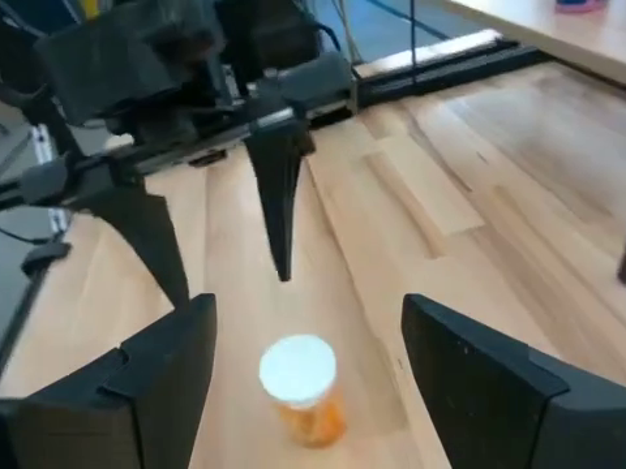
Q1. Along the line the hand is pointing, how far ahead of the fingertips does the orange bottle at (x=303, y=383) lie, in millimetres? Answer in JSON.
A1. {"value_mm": 94}

